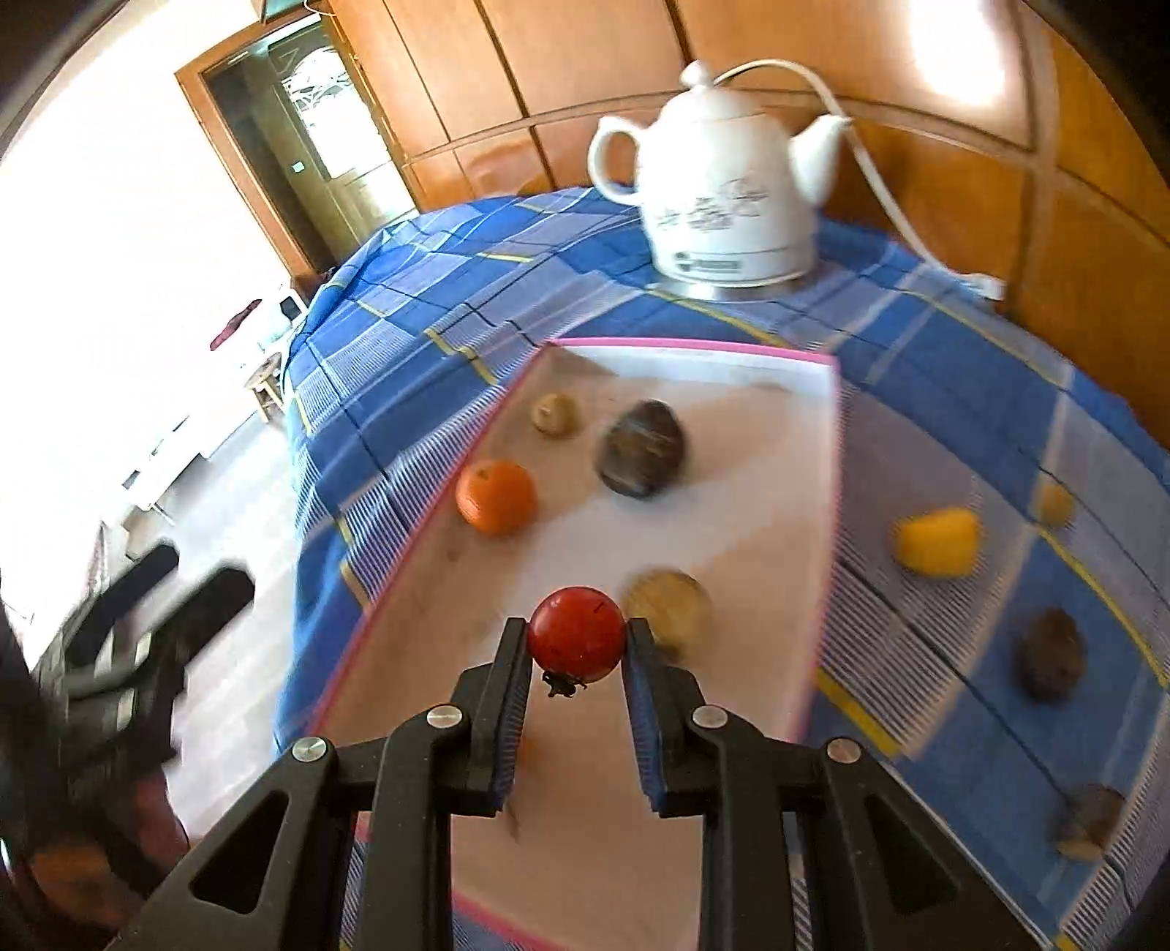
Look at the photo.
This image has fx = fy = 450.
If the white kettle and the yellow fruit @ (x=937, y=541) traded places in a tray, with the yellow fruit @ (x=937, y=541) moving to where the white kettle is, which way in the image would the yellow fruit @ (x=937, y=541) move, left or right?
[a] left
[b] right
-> a
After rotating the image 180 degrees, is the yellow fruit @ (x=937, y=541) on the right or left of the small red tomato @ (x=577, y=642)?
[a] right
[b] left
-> b
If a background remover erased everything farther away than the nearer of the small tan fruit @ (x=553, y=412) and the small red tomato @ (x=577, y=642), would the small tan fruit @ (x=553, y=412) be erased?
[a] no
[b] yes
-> b
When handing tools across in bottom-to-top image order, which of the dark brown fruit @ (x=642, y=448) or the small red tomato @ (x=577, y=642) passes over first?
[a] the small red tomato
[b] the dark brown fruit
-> a
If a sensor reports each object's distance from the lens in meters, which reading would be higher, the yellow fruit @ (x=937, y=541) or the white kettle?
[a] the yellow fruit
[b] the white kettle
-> b
